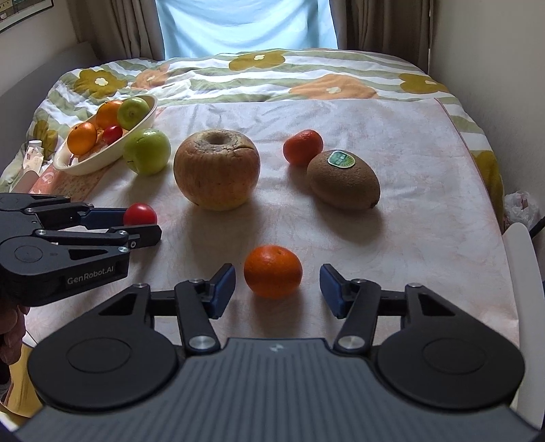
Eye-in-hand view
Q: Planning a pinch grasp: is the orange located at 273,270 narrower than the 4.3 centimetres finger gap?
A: yes
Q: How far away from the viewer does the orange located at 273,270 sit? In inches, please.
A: about 5.2 inches
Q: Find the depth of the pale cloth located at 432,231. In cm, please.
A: about 18.0 centimetres
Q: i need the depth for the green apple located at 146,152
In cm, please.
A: about 23.8 centimetres
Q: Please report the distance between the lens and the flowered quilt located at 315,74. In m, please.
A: about 0.857 metres
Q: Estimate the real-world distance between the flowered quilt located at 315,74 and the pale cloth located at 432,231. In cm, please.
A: about 85.9 centimetres
